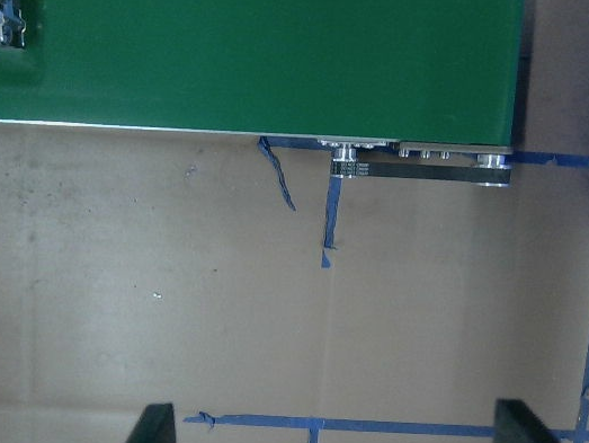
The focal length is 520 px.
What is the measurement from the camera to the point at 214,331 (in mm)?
444

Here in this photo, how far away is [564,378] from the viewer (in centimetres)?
45.7

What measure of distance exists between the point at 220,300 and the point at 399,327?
0.506 feet

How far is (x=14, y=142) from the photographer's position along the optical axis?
0.420 meters

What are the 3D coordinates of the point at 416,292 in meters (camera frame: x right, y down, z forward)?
(0.103, 0.060, 0.444)

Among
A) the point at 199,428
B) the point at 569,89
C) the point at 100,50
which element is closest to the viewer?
the point at 100,50

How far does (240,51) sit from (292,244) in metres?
0.162

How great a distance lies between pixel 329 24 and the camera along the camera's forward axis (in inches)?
13.75

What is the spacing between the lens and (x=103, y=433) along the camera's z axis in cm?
45.2

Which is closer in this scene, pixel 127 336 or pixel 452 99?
pixel 452 99

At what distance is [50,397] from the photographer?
447 millimetres

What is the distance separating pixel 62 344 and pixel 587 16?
1.668ft

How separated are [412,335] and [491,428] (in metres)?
0.113

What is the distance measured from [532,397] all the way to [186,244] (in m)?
0.328

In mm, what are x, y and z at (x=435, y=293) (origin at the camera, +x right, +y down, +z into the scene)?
(119, 61, 445)

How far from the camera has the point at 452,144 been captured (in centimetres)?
35.6

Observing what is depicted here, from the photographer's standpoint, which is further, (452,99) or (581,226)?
(581,226)

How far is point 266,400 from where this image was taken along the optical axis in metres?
0.452

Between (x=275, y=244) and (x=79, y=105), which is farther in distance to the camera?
(x=275, y=244)

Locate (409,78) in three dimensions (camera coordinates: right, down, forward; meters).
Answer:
(0.077, -0.096, 0.354)

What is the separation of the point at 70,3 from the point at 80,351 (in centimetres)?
27.4

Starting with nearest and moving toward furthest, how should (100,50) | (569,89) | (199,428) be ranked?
(100,50), (569,89), (199,428)

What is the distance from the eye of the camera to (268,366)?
449 millimetres
